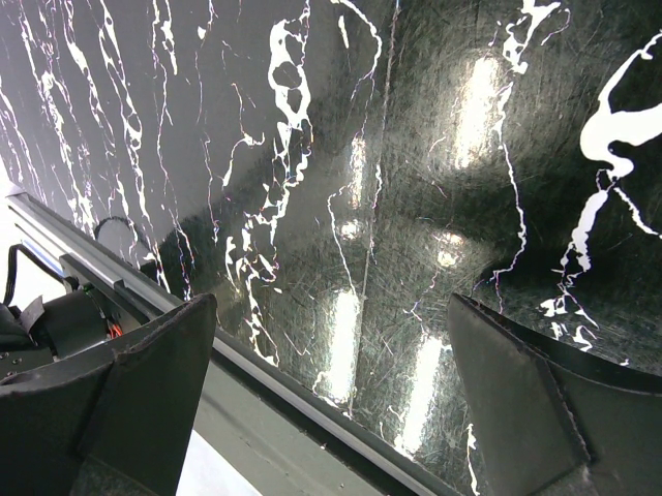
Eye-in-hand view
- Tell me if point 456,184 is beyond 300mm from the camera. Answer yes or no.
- no
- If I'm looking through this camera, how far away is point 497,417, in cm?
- 10.7cm
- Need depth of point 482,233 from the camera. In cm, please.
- 14.5cm
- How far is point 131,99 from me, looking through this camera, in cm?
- 26.8cm
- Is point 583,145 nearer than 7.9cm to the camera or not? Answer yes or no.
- no
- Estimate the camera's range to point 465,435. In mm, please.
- 184mm
